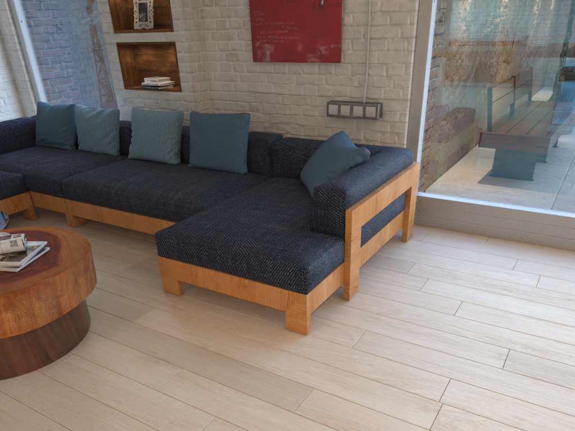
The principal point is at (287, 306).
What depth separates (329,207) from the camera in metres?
2.56

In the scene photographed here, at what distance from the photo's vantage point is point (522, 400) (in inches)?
80.1

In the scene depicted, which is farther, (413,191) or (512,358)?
(413,191)

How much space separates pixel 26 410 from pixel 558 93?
11.0 ft

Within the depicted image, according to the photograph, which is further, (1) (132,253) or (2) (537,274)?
(1) (132,253)

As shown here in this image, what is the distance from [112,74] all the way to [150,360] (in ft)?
10.6

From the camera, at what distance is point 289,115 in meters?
3.85

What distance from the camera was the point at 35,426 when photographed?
2.00m

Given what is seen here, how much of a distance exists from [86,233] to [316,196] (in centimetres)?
213

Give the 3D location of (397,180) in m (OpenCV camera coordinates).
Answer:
(0.67, -0.77, 2.98)

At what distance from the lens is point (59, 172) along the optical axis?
12.7 feet

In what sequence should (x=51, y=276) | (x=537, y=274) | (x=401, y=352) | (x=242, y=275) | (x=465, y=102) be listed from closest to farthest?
(x=51, y=276) < (x=401, y=352) < (x=242, y=275) < (x=537, y=274) < (x=465, y=102)

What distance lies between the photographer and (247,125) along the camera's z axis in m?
3.52

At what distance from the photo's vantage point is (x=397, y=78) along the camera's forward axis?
10.8 feet

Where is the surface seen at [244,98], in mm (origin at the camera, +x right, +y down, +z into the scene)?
(-350, -1700, 3994)

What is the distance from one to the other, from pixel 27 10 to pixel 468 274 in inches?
200

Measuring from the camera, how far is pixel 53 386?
87.4 inches

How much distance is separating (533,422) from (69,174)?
364cm

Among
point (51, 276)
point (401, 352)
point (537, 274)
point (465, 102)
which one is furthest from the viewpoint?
point (465, 102)

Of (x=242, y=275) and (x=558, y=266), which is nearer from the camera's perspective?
(x=242, y=275)

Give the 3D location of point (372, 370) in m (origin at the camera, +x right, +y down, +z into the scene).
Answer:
(0.39, 0.29, 2.24)

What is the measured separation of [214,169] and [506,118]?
2033mm

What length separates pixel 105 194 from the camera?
11.6 ft
